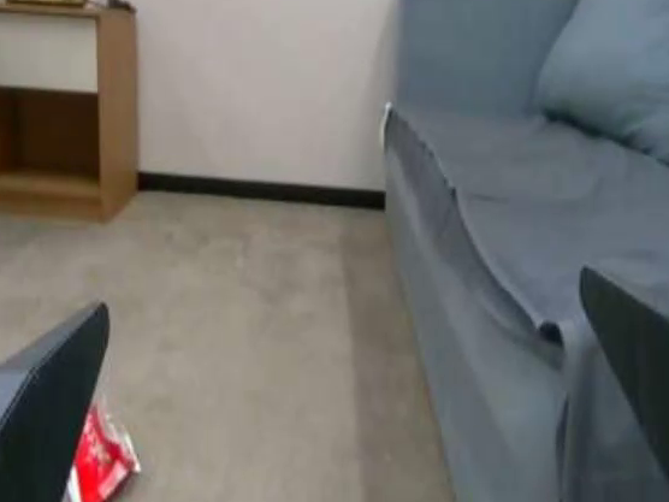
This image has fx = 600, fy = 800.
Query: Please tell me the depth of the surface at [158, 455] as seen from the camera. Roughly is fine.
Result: 82 centimeters
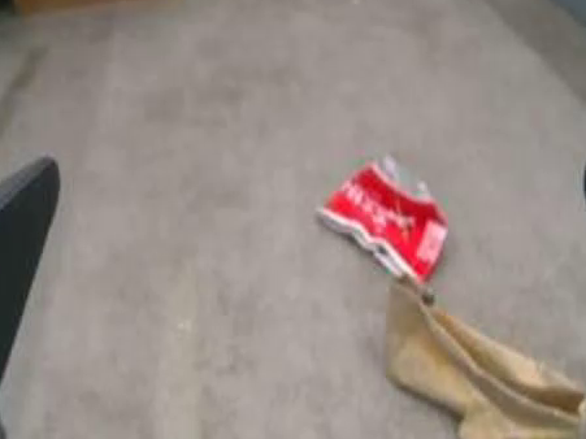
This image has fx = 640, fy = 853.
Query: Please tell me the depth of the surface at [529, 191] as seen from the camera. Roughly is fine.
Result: 83 centimeters
